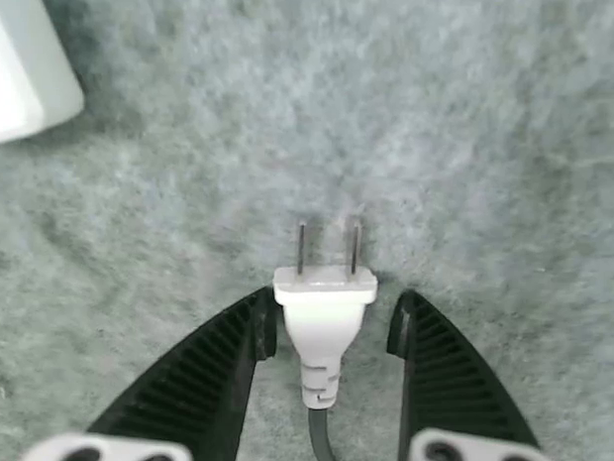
range to the two-prong plug @ (323, 316)	11.2 cm
point (32, 358) camera distance	13.2 cm
depth at point (173, 101)	10.1 cm
